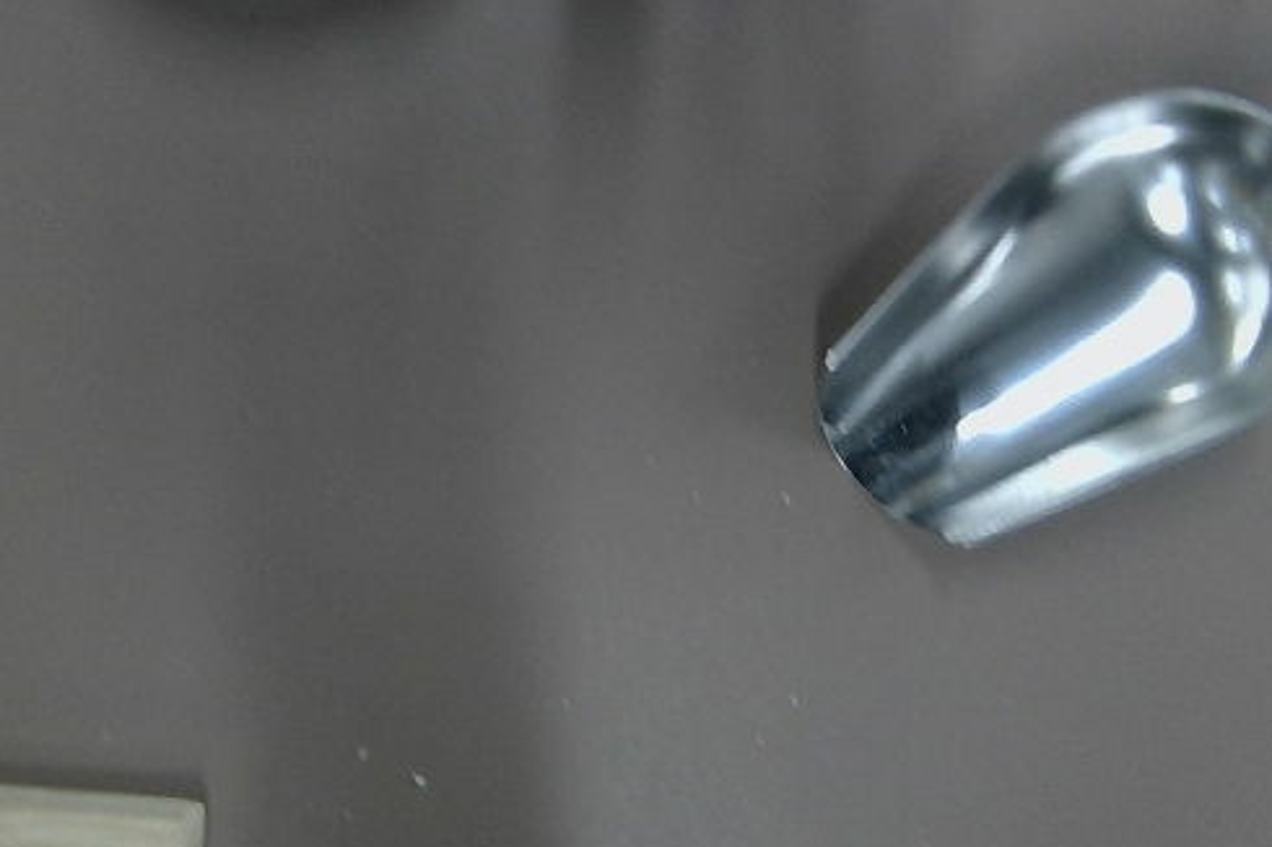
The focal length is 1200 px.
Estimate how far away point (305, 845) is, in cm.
37.3
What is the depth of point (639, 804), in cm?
37.1
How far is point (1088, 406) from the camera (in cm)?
34.2
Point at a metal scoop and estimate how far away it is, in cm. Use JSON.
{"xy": [1138, 292], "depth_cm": 33.8}
